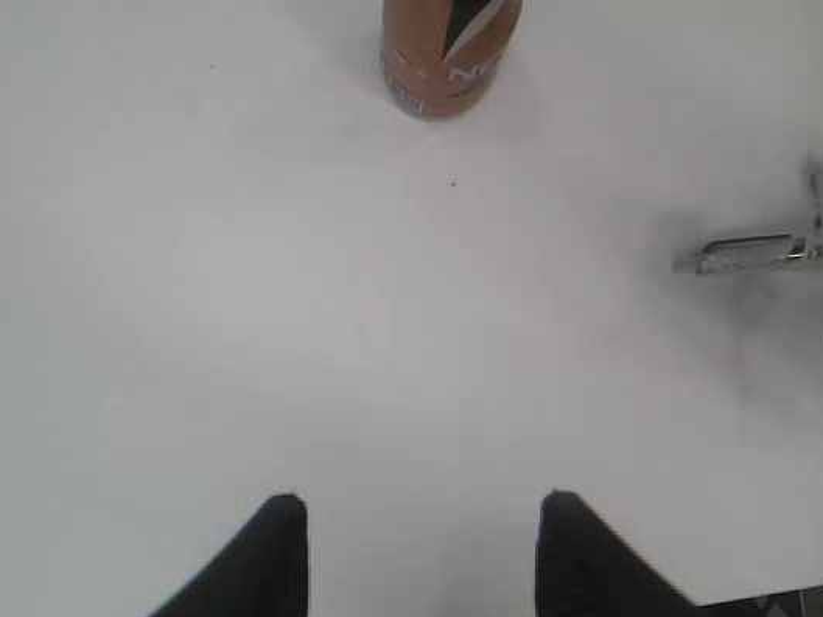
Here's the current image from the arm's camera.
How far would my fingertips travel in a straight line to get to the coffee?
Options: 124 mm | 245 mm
245 mm
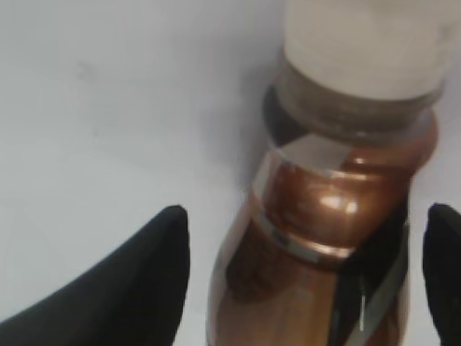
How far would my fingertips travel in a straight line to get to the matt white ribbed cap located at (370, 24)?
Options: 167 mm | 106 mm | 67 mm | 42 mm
67 mm
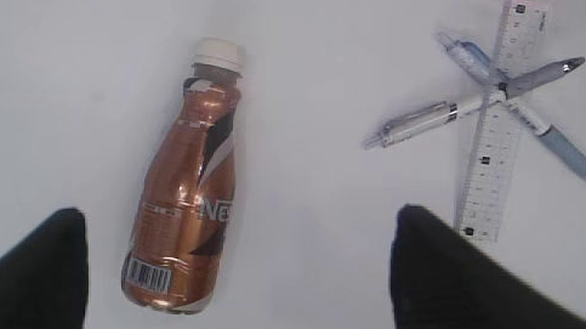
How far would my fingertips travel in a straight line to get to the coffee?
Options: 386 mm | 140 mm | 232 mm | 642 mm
232 mm
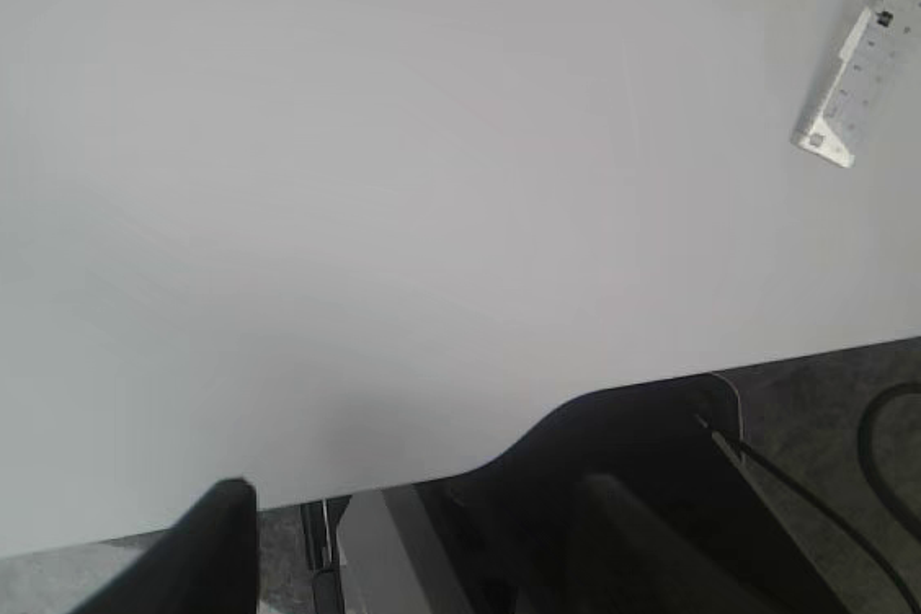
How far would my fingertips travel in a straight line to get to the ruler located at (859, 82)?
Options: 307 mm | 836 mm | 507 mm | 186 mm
307 mm
